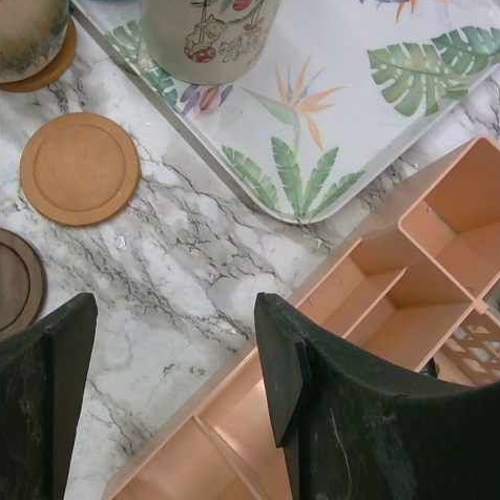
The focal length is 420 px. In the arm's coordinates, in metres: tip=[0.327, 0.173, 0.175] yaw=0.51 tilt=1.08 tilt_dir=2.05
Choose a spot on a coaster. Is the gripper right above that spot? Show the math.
Coaster: at (79, 168)
Spot straight below the gripper: (168, 317)
Offset right in the image ≈ -0.069 m
Offset up in the image ≈ 0.111 m
Image right, in the arm's axes = (cos(yaw), sin(yaw)) = (cos(0.51), sin(0.51)) = (0.873, 0.488)
Image up, in the arm's axes = (-sin(yaw), cos(yaw)) = (-0.488, 0.873)
Move = offset right × image right + offset up × image up = -0.069 × (0.873, 0.488) + 0.111 × (-0.488, 0.873) = (-0.114, 0.063) m
Target = tip + move = (0.327, 0.173) + (-0.114, 0.063) = (0.213, 0.236) m
Length of the move = √((-0.114)² + 0.063²) = 0.130 m
Lined up (within 0.02 m)? 0.130 ≥ 0.02, so no
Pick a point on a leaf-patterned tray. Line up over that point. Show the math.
Leaf-patterned tray: at (354, 75)
Spot straight below the gripper: (168, 317)
Offset right in the image ≈ 0.152 m
Offset up in the image ≈ 0.196 m
Image right, in the arm's axes = (cos(yaw), sin(yaw)) = (cos(0.51), sin(0.51)) = (0.873, 0.488)
Image up, in the arm's axes = (-sin(yaw), cos(yaw)) = (-0.488, 0.873)
Move = offset right × image right + offset up × image up = 0.152 × (0.873, 0.488) + 0.196 × (-0.488, 0.873) = (0.037, 0.245) m
Target = tip + move = (0.327, 0.173) + (0.037, 0.245) = (0.364, 0.418) m
Length of the move = √(0.037² + 0.245²) = 0.248 m
Lined up before the move (within 0.02 m)? 0.248 ≥ 0.02, so no
